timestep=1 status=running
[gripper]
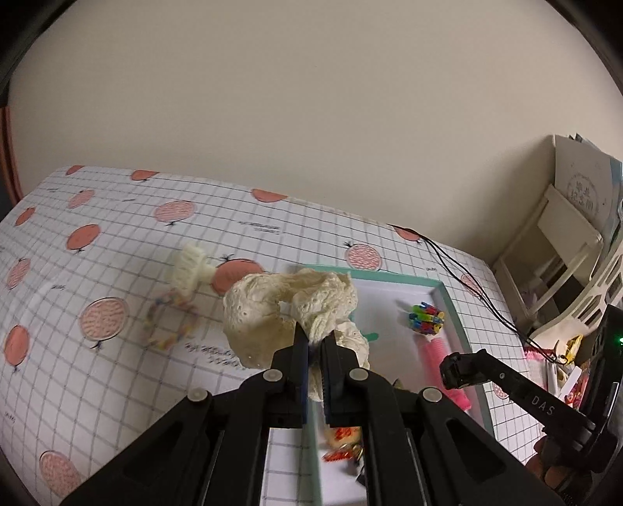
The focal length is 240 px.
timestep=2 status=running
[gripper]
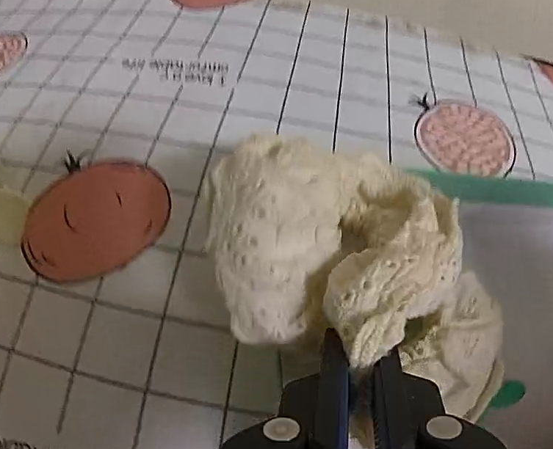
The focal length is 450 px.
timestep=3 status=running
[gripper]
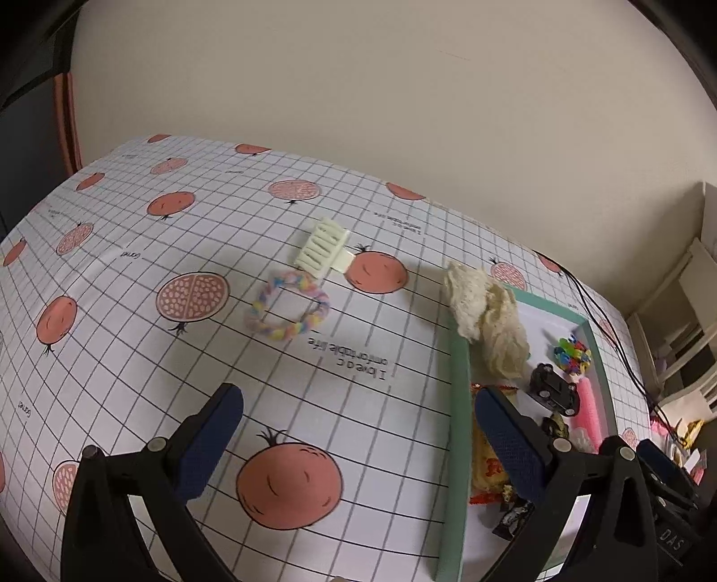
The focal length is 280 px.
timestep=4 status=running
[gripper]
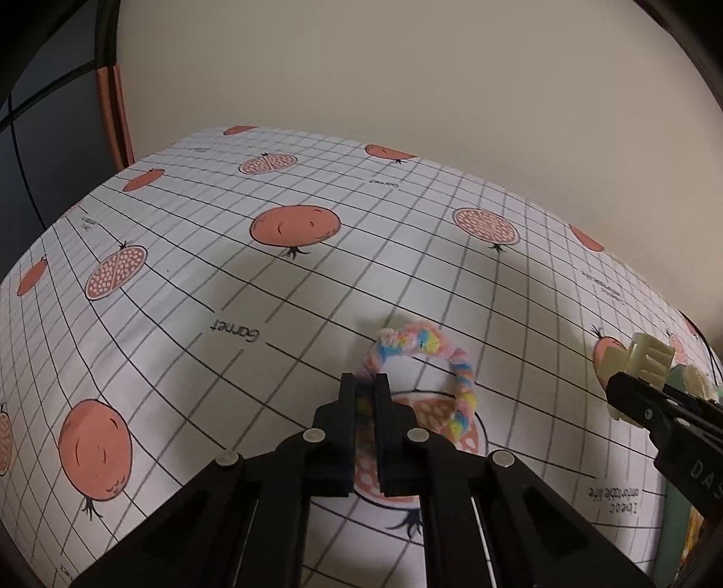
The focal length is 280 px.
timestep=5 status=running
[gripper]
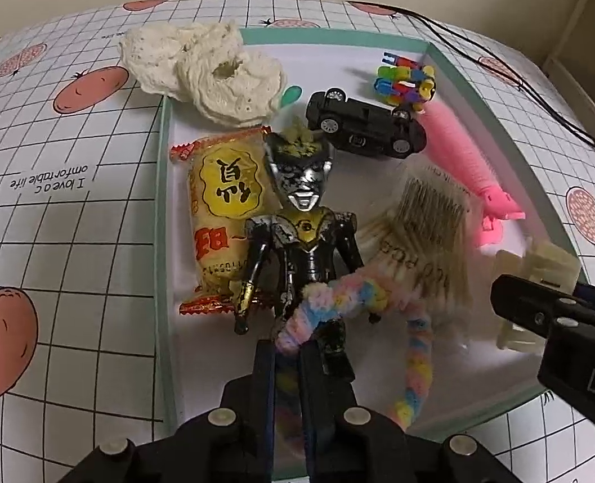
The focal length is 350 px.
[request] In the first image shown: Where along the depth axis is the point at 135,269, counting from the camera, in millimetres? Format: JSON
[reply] {"answer_mm": 257}
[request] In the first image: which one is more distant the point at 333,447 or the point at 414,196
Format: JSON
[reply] {"answer": "point at 414,196"}
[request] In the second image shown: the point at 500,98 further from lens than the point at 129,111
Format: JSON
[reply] {"answer": true}
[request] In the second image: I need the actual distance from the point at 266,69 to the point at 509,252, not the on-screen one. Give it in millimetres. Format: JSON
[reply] {"answer_mm": 169}
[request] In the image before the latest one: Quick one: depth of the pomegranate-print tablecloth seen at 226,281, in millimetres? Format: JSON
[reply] {"answer_mm": 168}
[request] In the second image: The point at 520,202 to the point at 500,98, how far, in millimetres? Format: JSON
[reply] {"answer_mm": 115}
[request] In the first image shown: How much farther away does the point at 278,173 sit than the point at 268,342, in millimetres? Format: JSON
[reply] {"answer_mm": 329}
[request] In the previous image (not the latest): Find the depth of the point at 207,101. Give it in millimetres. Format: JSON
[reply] {"answer_mm": 468}
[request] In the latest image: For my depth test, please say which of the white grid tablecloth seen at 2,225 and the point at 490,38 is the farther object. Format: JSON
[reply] {"answer": "point at 490,38"}
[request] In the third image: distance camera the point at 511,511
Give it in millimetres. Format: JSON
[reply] {"answer_mm": 137}
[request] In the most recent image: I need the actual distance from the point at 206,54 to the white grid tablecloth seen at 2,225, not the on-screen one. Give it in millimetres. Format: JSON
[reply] {"answer_mm": 168}
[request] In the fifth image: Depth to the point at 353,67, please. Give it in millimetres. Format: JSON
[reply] {"answer_mm": 272}
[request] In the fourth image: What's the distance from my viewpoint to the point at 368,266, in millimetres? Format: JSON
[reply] {"answer_mm": 187}
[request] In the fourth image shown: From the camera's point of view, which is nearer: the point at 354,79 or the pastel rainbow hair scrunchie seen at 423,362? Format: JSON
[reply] {"answer": "pastel rainbow hair scrunchie seen at 423,362"}
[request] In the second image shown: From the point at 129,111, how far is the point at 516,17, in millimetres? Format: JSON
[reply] {"answer_mm": 316}
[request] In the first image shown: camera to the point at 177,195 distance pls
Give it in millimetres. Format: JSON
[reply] {"answer_mm": 376}
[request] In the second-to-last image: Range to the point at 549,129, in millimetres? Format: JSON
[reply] {"answer_mm": 243}
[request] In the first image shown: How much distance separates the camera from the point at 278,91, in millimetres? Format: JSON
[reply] {"answer_mm": 347}
